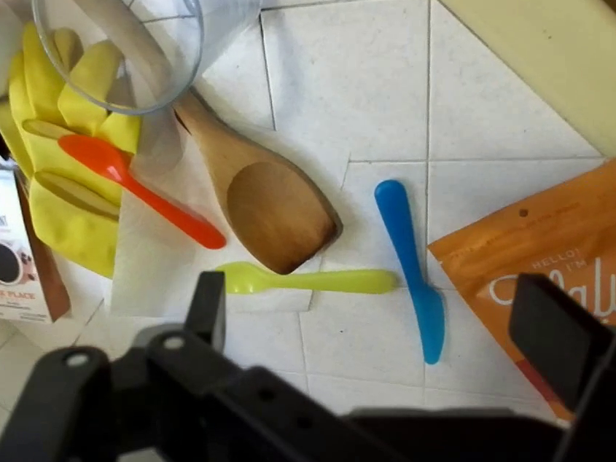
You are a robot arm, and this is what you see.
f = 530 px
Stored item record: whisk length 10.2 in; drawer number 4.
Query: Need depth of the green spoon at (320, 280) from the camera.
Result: 17.5in
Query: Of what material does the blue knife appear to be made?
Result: The blue knife appears to be made of plastic.
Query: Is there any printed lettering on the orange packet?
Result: Yes, there is printed lettering on the orange packet.
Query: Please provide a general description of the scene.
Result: Several kitchen utensils, including a large brown spoon and brightly coloured cutlery, lie on a pale tiled surface. Yellow gloves, a clear container and printed packaging are arranged around them. Dark gripper parts extend into the lower portion of the view.
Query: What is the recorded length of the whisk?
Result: 10.2 in
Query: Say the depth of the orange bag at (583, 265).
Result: 14.9in
